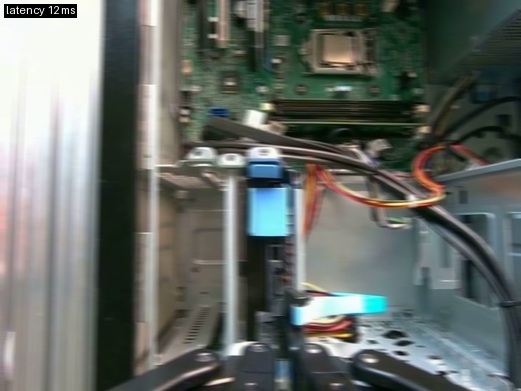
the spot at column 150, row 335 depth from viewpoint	6 inches
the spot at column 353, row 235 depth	13 inches
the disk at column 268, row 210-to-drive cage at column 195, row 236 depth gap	6 inches
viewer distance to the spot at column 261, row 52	11 inches
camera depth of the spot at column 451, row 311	11 inches
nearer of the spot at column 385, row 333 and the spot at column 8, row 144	the spot at column 385, row 333
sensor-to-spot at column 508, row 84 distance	13 inches
